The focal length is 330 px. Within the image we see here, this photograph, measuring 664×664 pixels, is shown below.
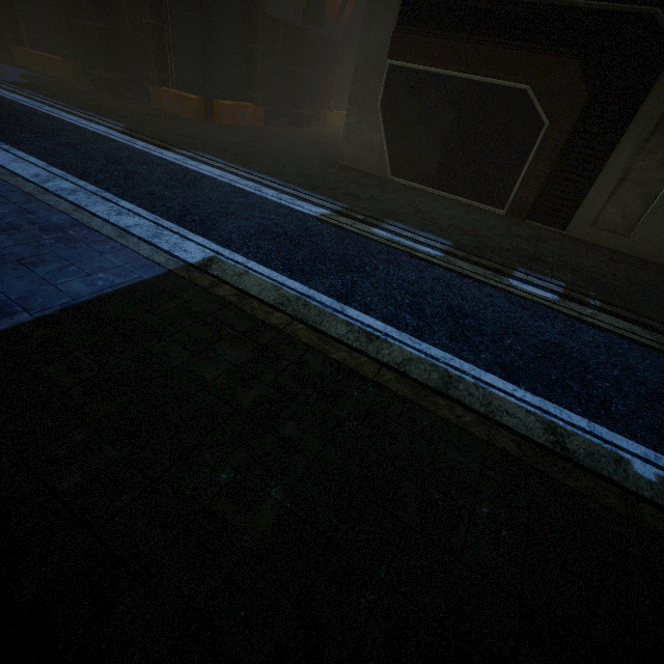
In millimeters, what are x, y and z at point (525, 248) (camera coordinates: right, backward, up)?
(4785, -8211, 2066)

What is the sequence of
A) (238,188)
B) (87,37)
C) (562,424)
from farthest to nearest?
(87,37) → (238,188) → (562,424)

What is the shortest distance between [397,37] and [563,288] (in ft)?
29.9

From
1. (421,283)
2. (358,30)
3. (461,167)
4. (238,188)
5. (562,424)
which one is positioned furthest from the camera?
(358,30)

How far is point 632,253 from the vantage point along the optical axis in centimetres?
948

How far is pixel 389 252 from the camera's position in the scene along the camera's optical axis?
21.6 ft

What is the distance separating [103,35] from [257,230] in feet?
54.3

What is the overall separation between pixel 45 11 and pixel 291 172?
18913mm

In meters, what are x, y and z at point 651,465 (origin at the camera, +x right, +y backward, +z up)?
(3.22, -3.35, -1.34)

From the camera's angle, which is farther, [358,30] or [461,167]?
[358,30]

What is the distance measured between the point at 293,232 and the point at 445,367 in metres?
4.08

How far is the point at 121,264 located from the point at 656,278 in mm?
11406

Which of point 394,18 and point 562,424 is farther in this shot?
point 394,18

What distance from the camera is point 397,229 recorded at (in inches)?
304

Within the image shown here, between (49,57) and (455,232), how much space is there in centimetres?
2380

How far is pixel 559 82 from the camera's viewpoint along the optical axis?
8695mm

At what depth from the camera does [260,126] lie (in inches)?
661

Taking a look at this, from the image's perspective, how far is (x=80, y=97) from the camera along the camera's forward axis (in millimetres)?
14320

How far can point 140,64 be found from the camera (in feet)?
50.3

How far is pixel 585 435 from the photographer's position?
3523 millimetres

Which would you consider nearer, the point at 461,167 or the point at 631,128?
the point at 631,128

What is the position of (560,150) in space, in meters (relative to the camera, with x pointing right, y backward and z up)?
(6.40, -9.29, 5.07)

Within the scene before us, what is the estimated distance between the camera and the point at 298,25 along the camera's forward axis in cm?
1614
